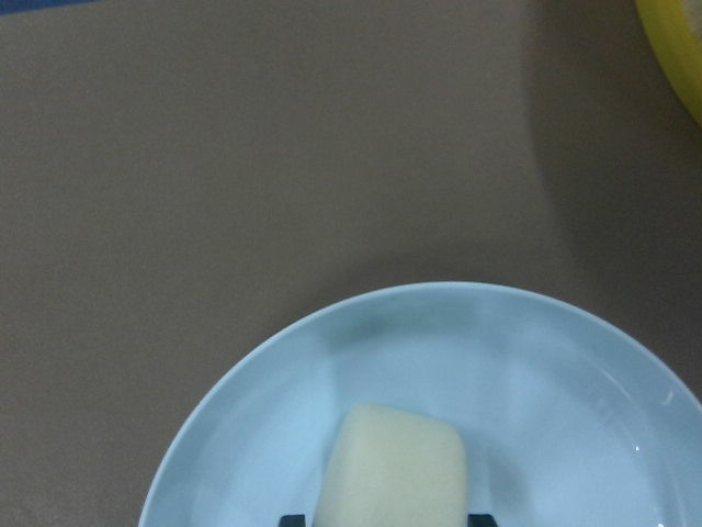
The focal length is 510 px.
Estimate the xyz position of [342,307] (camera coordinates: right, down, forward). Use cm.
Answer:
(-0.3, 1.2, 14.6)

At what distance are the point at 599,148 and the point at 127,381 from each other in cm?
17.2

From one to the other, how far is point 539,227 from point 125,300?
137 mm

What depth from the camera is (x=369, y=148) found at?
166mm

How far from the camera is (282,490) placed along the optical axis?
0.16 m

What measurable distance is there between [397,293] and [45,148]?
122 mm

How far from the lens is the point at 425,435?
0.508ft

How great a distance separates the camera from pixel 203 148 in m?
0.17

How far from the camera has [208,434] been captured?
0.503 feet

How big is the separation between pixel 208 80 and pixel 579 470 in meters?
0.17

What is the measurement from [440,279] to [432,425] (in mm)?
46

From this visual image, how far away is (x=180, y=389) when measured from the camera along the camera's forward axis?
0.17 metres

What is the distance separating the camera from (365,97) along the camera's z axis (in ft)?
0.54

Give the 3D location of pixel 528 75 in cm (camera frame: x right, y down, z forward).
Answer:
(5.8, -6.2, 16.7)

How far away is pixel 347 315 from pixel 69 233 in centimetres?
9.4

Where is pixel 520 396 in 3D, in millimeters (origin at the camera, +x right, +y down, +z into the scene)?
(55, 42, 166)

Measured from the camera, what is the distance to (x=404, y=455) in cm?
14.9

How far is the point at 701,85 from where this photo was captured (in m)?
0.16
